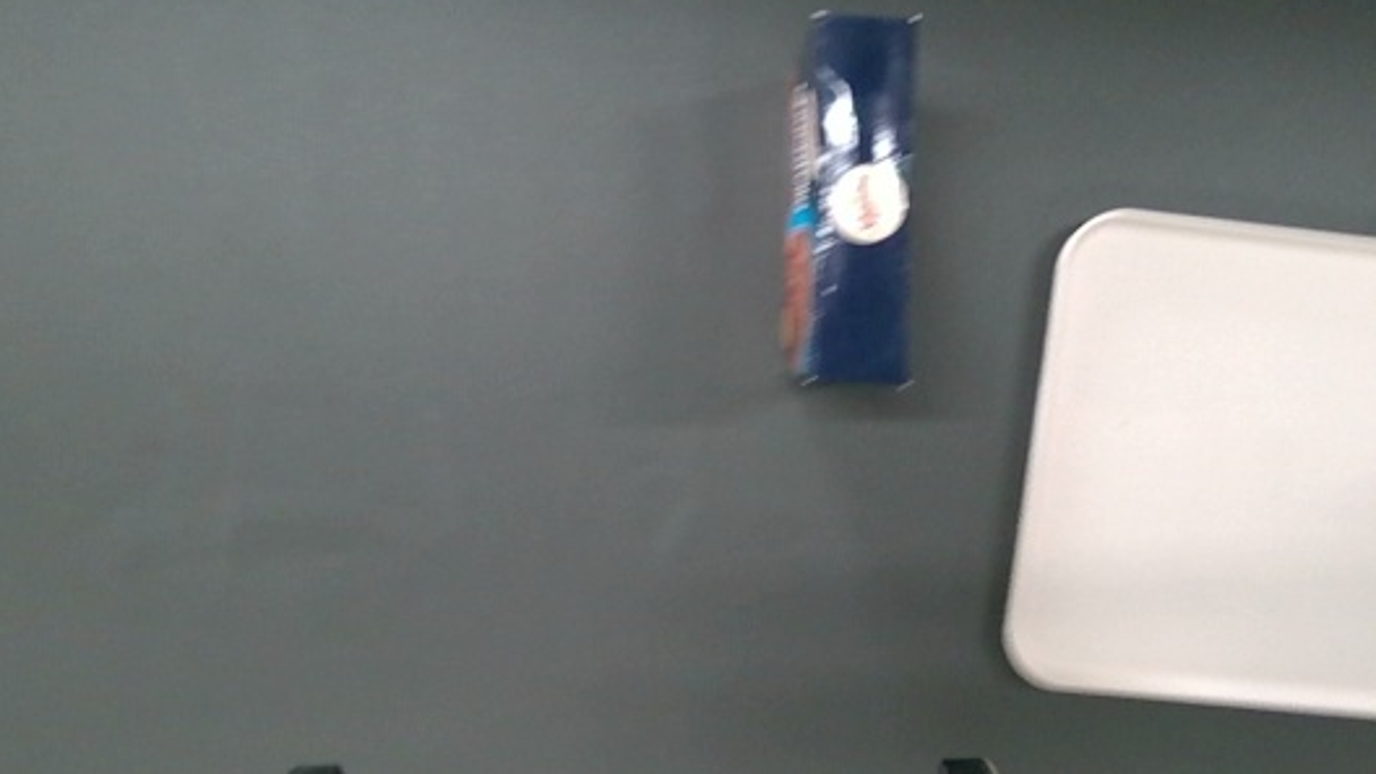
Before the grasp: does the cookie box fit within a 4 centimeters grip aperture?
Answer:
No
Actual length of the cookie box, please.
Answer:
16.6 centimeters
i need the depth for the cookie box
Answer:
46.6 centimeters
What's the camera's distance to the tray?
Answer:
55.8 centimeters
